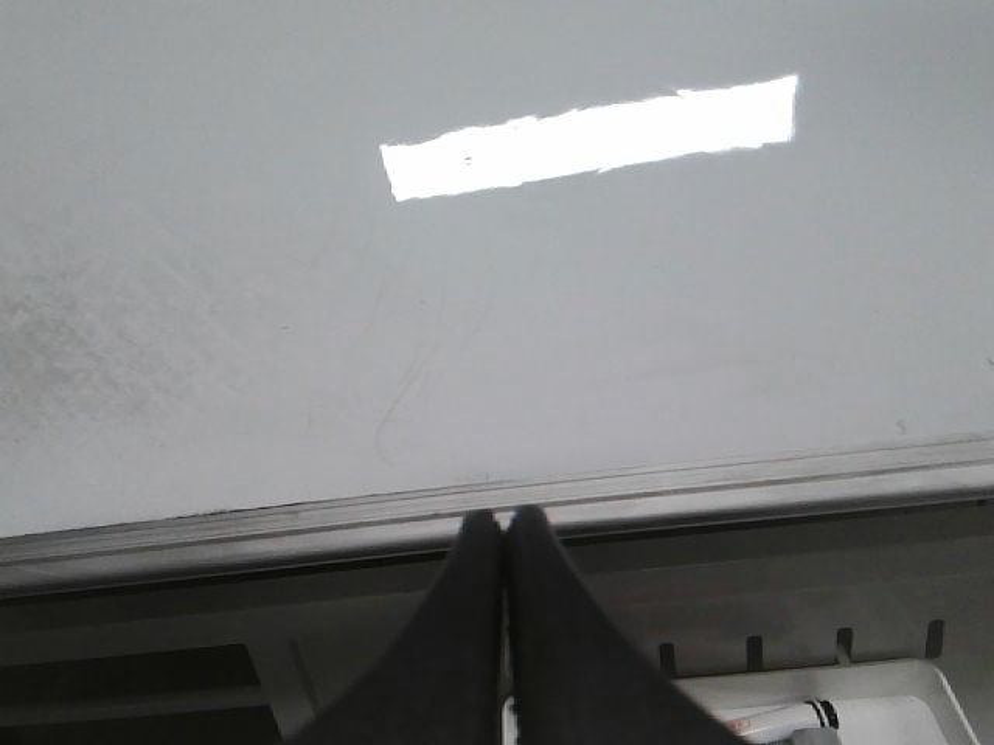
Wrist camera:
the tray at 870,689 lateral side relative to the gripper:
right
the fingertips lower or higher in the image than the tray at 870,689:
higher
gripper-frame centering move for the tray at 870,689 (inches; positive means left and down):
[-6.7, +7.7]
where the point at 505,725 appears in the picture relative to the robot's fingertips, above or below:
below
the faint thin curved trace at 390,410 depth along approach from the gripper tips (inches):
6.4
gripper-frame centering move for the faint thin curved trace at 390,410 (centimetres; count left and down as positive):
[+4.1, +4.9]
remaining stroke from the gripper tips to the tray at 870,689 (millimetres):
175
